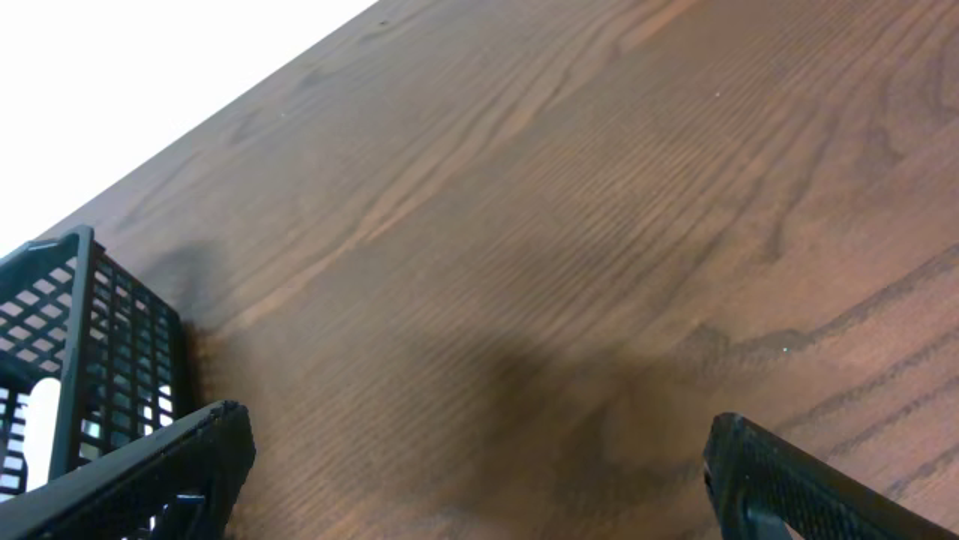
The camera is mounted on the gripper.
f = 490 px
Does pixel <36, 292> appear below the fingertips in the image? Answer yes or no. No
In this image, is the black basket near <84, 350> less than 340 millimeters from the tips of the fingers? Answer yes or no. Yes
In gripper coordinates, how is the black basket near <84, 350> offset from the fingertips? Left 188 millimeters / down 61 millimeters / forward 121 millimeters
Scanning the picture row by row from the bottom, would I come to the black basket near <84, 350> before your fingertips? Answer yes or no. No
